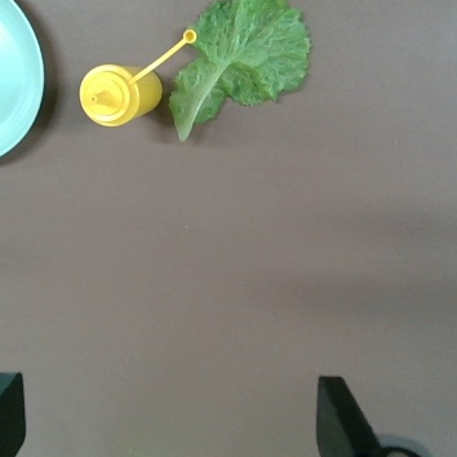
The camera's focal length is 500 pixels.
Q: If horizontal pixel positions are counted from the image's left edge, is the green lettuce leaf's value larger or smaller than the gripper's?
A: larger
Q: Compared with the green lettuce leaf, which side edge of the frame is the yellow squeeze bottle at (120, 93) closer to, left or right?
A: left
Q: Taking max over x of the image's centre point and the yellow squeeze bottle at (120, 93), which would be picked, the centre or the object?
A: the centre
